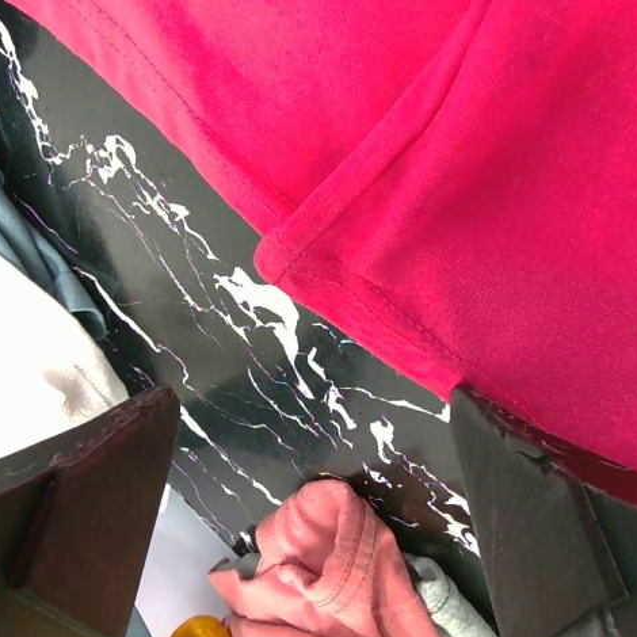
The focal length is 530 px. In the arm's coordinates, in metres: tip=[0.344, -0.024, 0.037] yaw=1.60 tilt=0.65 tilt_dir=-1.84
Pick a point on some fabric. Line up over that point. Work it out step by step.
Fabric: at (461, 626)
Going straight down, the gripper lands at: (368, 346)
Offset right in the image ≈ 0.058 m
Offset up in the image ≈ -0.107 m
Image right, in the arm's axes = (cos(yaw), sin(yaw)) = (cos(1.60), sin(1.60)) = (-0.029, 1.000)
Image up, in the arm's axes = (-sin(yaw), cos(yaw)) = (-1.000, -0.029)
Move = offset right · image right + offset up · image up = 0.058 · (-0.029, 1.000) + (-0.107) · (-1.000, -0.029) = (0.105, 0.061) m
Goal = tip + move = (0.344, -0.024) + (0.105, 0.061) = (0.449, 0.037) m
Length of the move = √(0.105² + 0.061²) = 0.121 m
Lined up already (within 0.02 m)? 0.121 ≥ 0.02, so no
